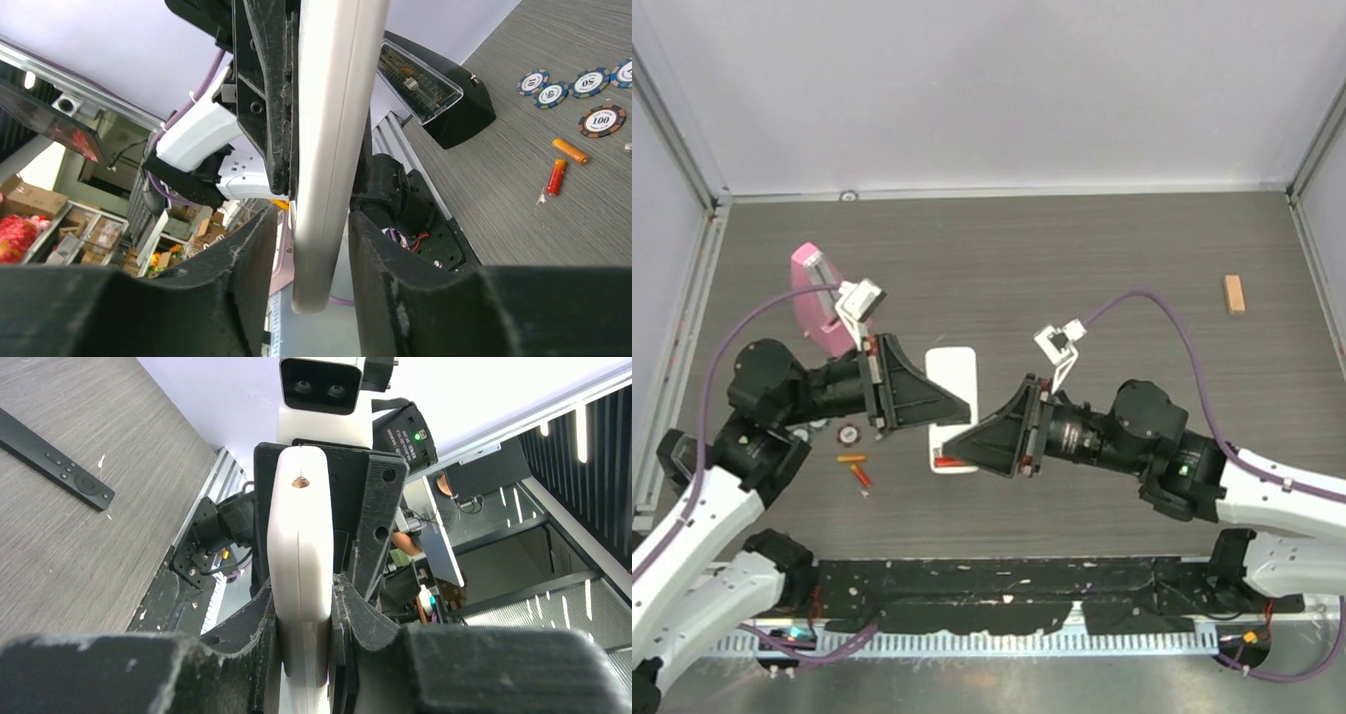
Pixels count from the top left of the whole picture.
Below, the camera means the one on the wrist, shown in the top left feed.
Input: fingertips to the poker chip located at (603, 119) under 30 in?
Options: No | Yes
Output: Yes
